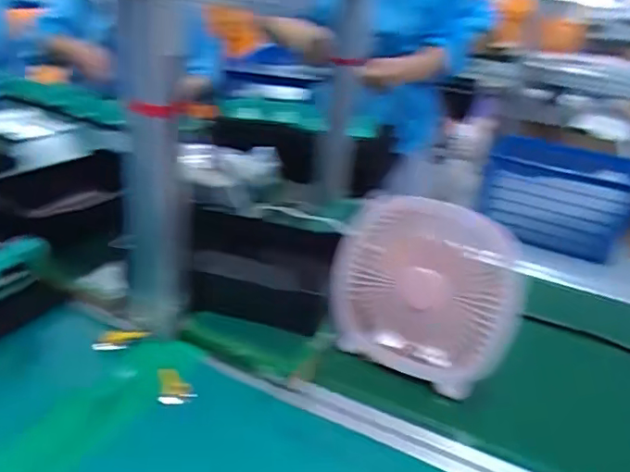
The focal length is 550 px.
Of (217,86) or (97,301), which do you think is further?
(217,86)

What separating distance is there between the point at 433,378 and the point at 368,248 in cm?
16.0

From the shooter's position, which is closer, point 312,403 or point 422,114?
point 312,403

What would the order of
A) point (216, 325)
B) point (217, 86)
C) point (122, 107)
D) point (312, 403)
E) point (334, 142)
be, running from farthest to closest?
point (217, 86) > point (122, 107) > point (334, 142) > point (216, 325) > point (312, 403)

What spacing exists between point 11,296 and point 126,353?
6.40 inches

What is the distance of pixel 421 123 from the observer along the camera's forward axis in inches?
57.55

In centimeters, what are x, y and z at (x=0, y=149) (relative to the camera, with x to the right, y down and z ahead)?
(-60.3, -16.6, 104.8)

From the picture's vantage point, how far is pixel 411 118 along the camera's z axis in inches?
55.03

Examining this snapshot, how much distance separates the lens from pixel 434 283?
57.9 cm

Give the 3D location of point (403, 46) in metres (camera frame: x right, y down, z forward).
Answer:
(0.205, -0.439, 1.267)

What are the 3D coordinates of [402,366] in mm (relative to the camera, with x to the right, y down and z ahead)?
(97, 145, 603)

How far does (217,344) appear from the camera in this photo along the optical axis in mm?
605

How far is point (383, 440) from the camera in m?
0.521

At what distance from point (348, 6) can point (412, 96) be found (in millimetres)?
527

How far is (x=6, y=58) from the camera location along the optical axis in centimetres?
171.1

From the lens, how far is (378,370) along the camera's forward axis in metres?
0.614

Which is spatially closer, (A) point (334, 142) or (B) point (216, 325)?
(B) point (216, 325)

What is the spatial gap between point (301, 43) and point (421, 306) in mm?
797

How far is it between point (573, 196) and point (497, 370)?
6.997 ft

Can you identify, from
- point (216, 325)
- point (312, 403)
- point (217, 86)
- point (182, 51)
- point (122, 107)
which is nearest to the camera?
point (312, 403)

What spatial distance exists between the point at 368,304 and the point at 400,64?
0.765m

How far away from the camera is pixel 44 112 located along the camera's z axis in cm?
125.9

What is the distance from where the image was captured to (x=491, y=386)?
0.846 metres
